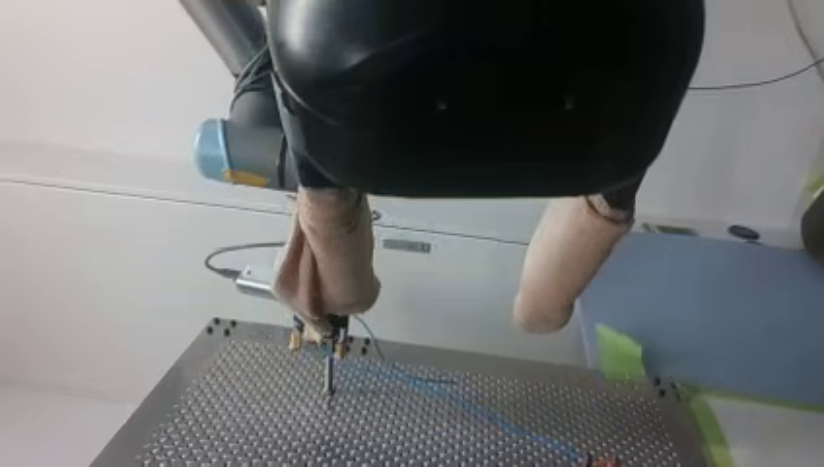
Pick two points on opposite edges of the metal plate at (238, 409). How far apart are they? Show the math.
Real span: about 81.5 cm
Edges: (152, 393), (671, 394)
Span in the image = sqrt((671 - 152)^2 + (394 - 393)^2) = 519 px
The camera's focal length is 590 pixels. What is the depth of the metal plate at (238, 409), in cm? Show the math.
Depth = focal length * real span / span in the image = 590 * 81.5 / 519 = 92.6 cm
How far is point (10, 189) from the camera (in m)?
1.496
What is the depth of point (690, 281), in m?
1.275
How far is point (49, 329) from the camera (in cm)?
167.8
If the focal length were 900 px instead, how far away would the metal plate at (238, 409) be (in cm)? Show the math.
Depth = focal length * real span / span in the image = 900 * 81.5 / 519 = 141.3 cm
